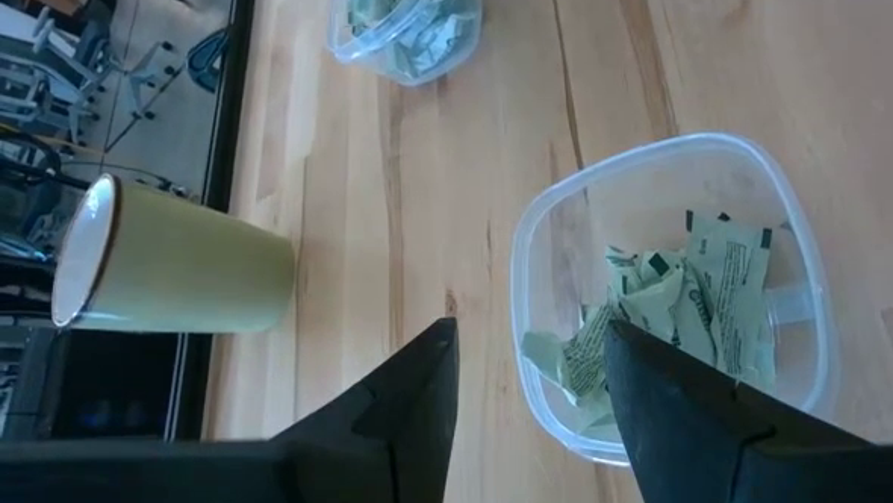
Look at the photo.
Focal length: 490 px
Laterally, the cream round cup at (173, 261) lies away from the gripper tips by 20.0 cm to the left.
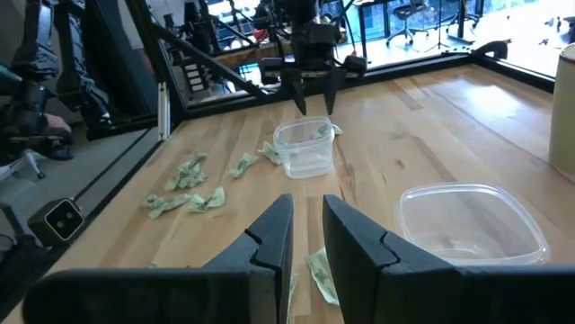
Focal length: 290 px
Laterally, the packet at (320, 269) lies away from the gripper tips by 2.0 cm to the right.
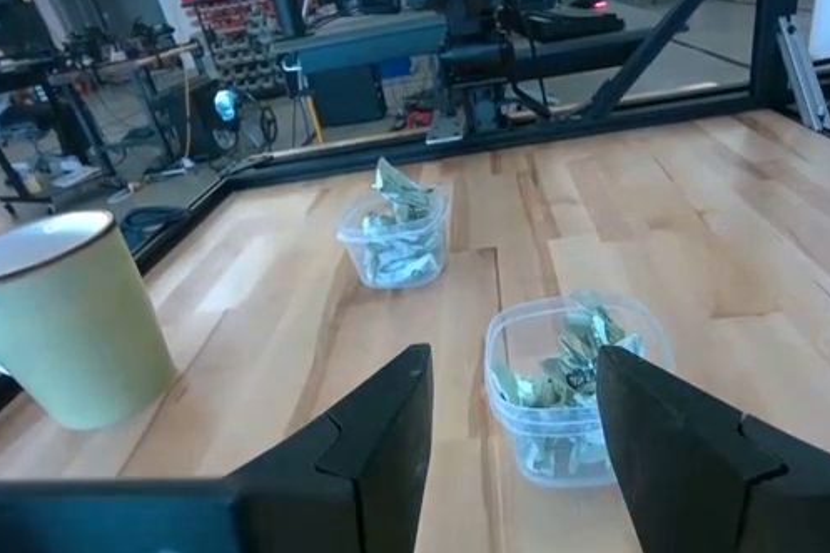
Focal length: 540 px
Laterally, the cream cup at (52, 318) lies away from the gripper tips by 22.9 cm to the left.
